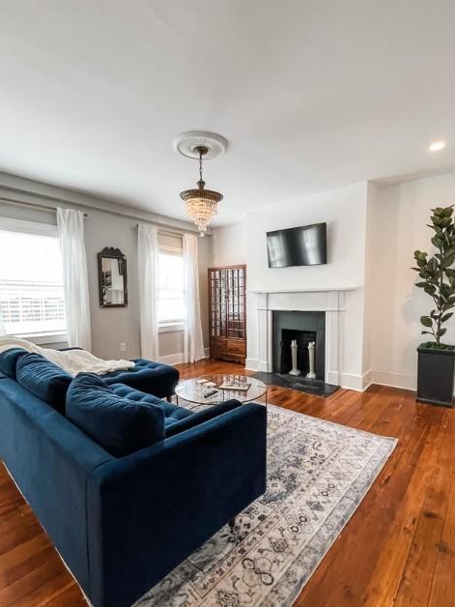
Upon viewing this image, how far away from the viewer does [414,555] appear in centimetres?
134

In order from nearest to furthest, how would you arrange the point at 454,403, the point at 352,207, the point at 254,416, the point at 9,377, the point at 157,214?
the point at 254,416
the point at 9,377
the point at 454,403
the point at 352,207
the point at 157,214

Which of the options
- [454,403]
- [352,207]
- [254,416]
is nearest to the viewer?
[254,416]

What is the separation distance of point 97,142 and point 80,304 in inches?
82.0

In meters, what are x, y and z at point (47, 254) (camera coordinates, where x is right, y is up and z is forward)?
(-2.31, 0.61, 3.90)

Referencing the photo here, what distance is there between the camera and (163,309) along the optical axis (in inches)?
208

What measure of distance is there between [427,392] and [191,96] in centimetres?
365

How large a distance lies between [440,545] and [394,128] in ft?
9.57

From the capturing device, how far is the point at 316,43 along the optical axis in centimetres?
170

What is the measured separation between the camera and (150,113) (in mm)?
2314

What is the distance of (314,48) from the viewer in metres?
1.73

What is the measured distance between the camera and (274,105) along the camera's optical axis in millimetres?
2229

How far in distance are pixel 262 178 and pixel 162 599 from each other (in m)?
3.67

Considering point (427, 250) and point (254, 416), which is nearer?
point (254, 416)

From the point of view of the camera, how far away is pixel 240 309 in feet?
17.5

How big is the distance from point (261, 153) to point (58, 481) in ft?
9.80

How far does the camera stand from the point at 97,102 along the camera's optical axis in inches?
87.0

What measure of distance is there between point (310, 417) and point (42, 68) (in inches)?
132

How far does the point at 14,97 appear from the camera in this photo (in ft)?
7.11

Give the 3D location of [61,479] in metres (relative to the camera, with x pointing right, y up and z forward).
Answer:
(-0.65, -0.70, 1.12)

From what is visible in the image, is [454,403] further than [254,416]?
Yes

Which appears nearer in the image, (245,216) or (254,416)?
(254,416)

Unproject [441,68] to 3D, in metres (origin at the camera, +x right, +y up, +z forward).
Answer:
(1.30, 1.41, 1.87)
